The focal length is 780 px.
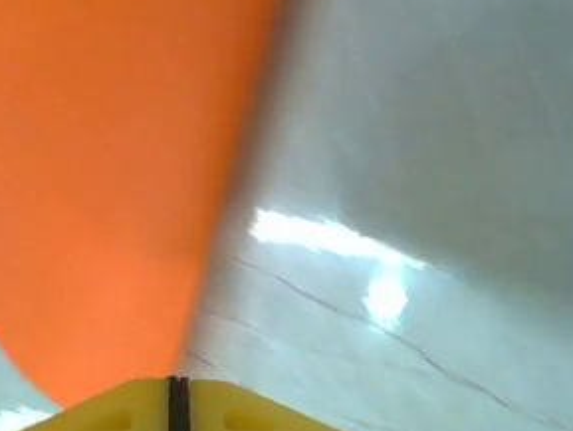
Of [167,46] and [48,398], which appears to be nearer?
[167,46]

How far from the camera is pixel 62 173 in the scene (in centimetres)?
13.4

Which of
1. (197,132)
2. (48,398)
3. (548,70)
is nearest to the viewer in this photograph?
(548,70)

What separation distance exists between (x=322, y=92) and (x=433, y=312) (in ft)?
0.116

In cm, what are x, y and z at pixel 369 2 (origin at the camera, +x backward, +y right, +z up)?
(-10.2, 1.1, 2.8)

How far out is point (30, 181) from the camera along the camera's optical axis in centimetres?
13.8

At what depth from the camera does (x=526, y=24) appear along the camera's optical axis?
0.097m

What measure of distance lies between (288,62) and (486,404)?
5.6cm

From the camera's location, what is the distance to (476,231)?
11.0 cm

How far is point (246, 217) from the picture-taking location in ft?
0.404

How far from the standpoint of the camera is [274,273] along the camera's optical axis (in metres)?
0.125

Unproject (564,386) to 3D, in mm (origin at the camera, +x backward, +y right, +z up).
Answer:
(-114, 37, -22)

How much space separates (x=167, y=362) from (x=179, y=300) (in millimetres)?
14

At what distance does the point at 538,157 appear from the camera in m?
0.103

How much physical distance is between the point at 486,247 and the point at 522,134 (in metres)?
0.017

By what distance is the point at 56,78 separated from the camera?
0.126 metres

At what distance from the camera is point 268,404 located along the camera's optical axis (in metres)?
0.086

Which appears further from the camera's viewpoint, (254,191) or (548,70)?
(254,191)

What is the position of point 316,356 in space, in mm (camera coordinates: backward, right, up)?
(-128, 4, -22)

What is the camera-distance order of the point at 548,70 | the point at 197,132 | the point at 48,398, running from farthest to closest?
the point at 48,398 → the point at 197,132 → the point at 548,70

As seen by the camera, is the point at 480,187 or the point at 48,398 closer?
the point at 480,187

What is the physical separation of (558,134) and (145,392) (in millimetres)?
58

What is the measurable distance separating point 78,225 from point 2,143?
21 millimetres
